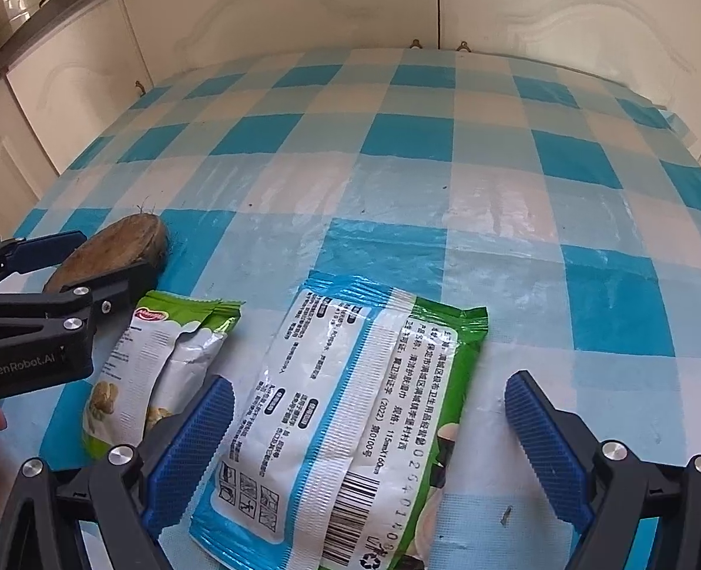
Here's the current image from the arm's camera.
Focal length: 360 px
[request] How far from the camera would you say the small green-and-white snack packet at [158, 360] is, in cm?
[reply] 11.1 cm
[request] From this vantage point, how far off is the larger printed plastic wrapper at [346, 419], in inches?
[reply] 3.9 in
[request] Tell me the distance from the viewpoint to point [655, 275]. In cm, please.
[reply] 13.0 cm
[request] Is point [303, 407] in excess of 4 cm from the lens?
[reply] yep
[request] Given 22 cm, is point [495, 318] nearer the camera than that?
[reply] yep
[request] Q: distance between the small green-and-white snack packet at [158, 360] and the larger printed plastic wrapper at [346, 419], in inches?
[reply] 2.7 in
